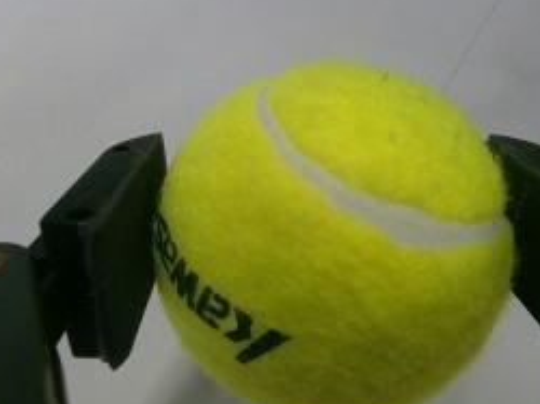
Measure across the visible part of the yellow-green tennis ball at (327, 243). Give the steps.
True size ≈ 6.3 cm
Opposite edges: (156, 243), (510, 243)
Apparent size = 510 - 156 = 354 px
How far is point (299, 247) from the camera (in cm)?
6.9
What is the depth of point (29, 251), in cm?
7.6
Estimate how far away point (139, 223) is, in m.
0.090
